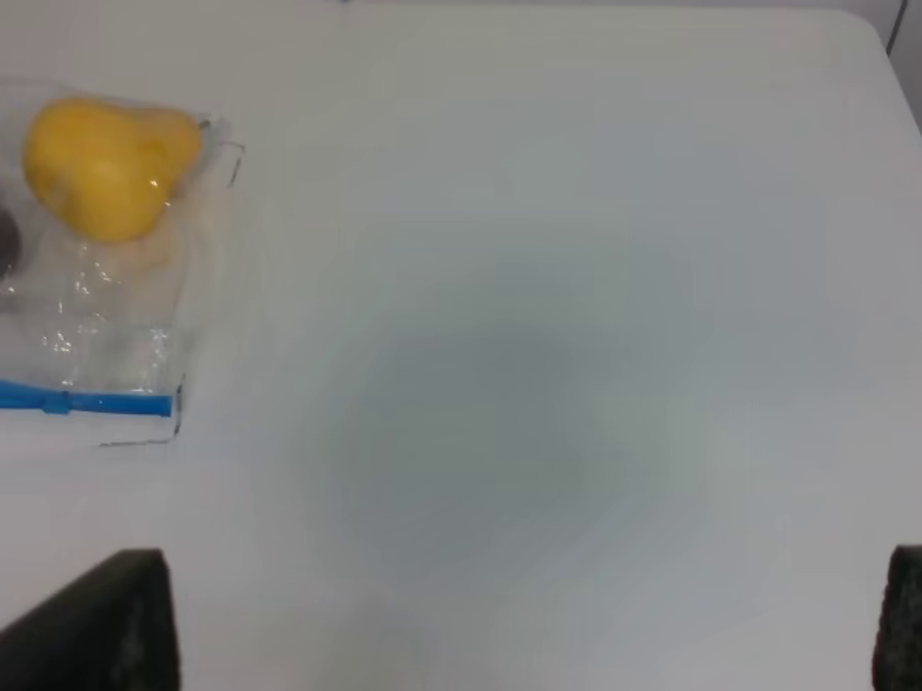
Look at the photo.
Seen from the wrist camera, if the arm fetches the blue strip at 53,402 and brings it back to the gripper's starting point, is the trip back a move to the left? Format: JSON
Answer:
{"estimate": "no"}
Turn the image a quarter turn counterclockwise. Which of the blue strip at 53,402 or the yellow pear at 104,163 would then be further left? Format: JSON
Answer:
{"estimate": "the yellow pear"}
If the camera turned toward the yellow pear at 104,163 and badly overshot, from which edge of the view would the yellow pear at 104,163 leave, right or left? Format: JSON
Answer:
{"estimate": "right"}
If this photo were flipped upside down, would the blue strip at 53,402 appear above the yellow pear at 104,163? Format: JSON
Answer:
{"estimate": "yes"}
